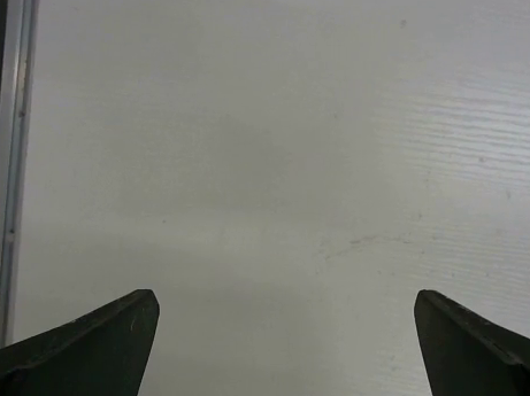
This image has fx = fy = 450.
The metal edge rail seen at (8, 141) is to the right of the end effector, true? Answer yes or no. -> No
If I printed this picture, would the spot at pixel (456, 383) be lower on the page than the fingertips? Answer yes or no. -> Yes.
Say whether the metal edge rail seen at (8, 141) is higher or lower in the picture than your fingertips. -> In the picture, the metal edge rail seen at (8, 141) appears higher than the fingertips.
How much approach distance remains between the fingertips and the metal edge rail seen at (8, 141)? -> For the fingertips to be even with the metal edge rail seen at (8, 141), the arm must advance 134 mm.
